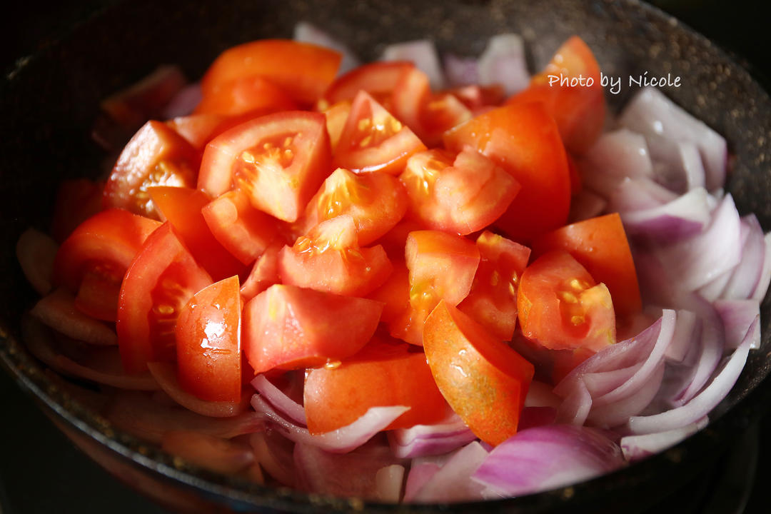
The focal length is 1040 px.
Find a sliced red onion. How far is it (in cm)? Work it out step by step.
Position in the image: (547, 460)
Edges: (473, 474), (617, 446)
Span in pixels = √((617 − 473)² + (474 − 446)²) = 147 px
Actual span ≈ 4.5 cm
Distance = focal length × actual span ÷ span in pixels = 1040 × 4.5 ÷ 147 = 31.8 cm
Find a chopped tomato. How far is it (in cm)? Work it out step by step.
Position in the image: (155, 299)
Edges: (134, 371), (170, 223)
Span in pixels = √((170 − 134)² + (371 − 223)²) = 152 px
Actual span ≈ 5.3 cm
Distance = focal length × actual span ÷ span in pixels = 1040 × 5.3 ÷ 152 = 36.3 cm
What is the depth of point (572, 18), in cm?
47.3
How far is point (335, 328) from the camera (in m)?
0.338
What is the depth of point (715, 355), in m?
0.371
